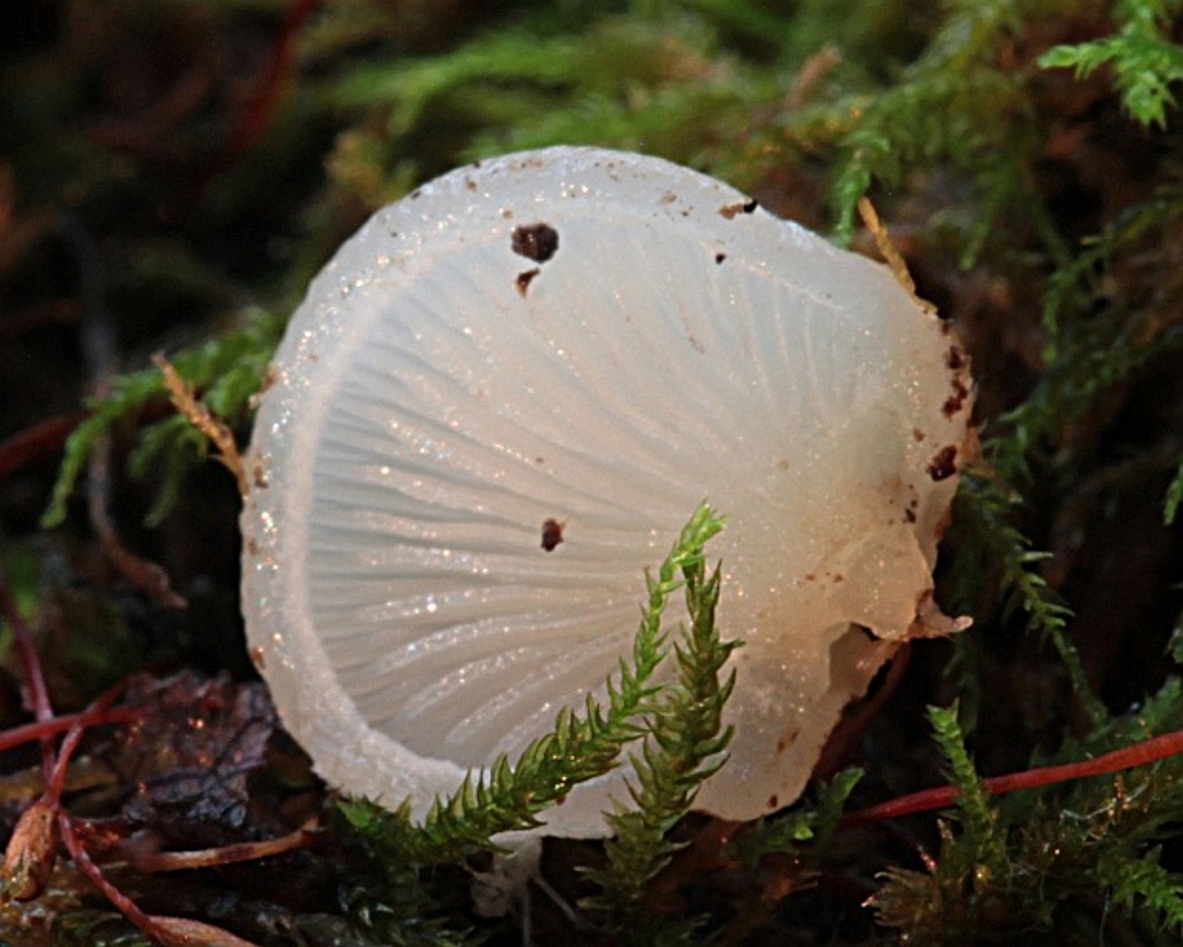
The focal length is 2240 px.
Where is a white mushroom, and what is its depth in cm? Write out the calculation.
Pixel: (586, 468)
Edges: (249, 566), (964, 365)
Apparent size = √((964 − 249)² + (566 − 365)²) = 743 px
True size ≈ 1.6 cm
Distance from the camera = focal length × true size ÷ apparent size = 2240 × 1.6 ÷ 743 = 4.8 cm
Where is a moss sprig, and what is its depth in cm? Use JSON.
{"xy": [670, 772], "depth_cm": 4.7}
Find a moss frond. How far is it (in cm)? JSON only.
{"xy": [567, 737], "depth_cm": 4.7}
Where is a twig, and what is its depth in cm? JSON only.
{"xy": [226, 852], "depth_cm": 4.9}
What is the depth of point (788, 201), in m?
0.063
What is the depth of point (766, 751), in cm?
4.8
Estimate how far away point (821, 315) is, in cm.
4.8
